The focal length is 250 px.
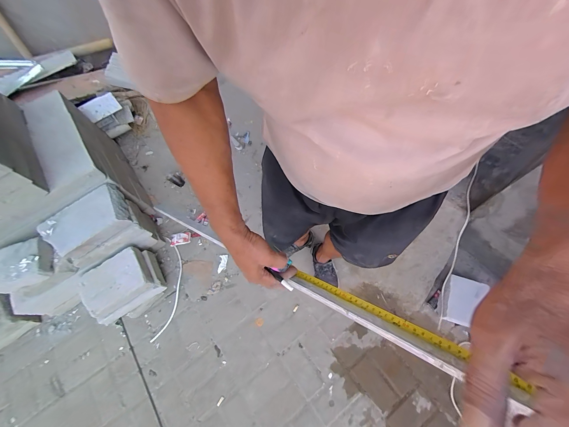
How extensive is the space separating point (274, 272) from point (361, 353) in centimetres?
90.3

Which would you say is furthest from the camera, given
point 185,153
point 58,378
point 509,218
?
point 58,378

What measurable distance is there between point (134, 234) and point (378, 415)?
127.5 centimetres

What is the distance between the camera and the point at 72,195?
1.029 meters

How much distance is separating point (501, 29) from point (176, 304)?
4.443ft

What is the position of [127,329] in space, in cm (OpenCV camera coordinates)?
(-73.5, 54.6, 116.7)

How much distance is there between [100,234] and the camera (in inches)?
39.32

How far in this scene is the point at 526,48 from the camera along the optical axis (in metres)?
0.138

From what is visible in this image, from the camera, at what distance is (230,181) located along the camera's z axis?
0.393m

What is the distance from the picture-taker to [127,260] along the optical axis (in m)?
1.087

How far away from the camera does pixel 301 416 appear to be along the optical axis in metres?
1.015

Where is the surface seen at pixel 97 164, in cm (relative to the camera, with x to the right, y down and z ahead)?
(-82.6, -21.6, 110.0)

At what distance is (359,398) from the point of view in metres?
1.029

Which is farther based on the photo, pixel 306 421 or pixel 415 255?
pixel 415 255

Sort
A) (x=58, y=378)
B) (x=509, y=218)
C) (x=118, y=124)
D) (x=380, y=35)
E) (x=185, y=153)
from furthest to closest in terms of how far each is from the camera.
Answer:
(x=118, y=124) > (x=58, y=378) > (x=509, y=218) > (x=185, y=153) > (x=380, y=35)

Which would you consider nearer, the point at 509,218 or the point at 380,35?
the point at 380,35

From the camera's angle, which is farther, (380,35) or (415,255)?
(415,255)

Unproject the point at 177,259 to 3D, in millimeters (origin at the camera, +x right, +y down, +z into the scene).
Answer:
(-558, 237, 1293)

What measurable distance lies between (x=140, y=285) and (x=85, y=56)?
189.1 centimetres

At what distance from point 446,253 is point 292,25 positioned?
1.284m

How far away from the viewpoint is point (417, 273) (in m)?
1.174

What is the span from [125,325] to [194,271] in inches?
15.05

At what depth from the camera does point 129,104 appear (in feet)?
5.313
